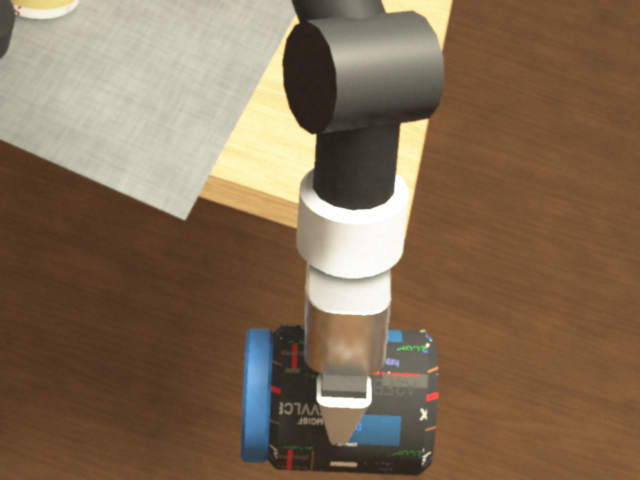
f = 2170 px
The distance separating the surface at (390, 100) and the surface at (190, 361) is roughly 4 ft.
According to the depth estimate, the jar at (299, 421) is 4 ft from the camera.
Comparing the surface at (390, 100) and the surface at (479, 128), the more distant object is the surface at (479, 128).
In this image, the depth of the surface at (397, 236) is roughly 4 ft.
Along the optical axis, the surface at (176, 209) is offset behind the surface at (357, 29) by 2 ft.
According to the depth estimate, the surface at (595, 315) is 9 ft from the camera.
